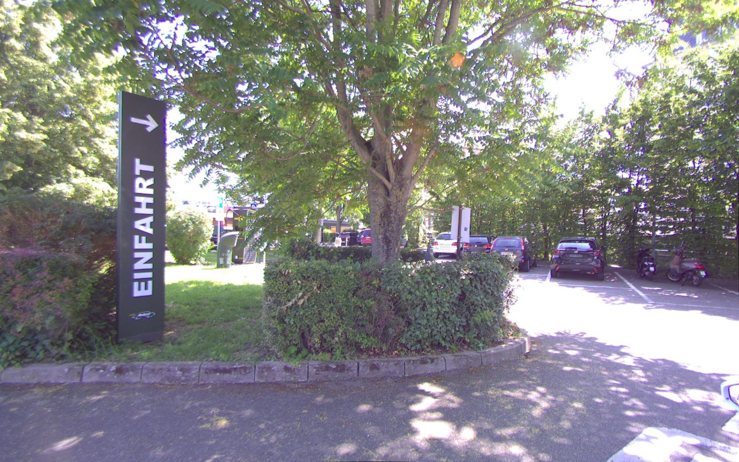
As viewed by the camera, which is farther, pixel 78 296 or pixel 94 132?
pixel 94 132

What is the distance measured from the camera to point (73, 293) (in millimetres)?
3654

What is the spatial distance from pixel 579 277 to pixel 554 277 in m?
0.98

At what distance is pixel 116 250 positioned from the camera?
434 cm

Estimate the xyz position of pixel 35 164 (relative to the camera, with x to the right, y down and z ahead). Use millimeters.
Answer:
(-11494, -2280, 12931)

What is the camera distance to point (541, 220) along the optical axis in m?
20.0

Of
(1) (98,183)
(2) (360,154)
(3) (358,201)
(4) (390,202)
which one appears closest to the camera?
(2) (360,154)

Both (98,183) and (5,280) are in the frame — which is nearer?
(5,280)

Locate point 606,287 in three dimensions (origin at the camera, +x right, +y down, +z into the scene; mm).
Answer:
(6801, 1508, 11019)

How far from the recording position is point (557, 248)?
13860 mm

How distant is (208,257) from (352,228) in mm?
30560

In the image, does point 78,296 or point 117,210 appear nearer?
point 78,296

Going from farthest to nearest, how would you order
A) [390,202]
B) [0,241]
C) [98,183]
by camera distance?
[98,183], [390,202], [0,241]

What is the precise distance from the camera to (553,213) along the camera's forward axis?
19033 mm

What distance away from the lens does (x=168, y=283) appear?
8783 millimetres

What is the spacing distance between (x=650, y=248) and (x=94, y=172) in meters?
22.3

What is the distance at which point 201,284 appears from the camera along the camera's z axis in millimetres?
8766

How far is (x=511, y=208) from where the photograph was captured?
75.6ft

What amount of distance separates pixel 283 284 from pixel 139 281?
6.78 feet

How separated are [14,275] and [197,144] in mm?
4845

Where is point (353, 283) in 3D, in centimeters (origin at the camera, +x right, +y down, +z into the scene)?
(-20, 51, 400)

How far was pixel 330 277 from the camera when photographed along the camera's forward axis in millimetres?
3883

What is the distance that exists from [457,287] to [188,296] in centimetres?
528
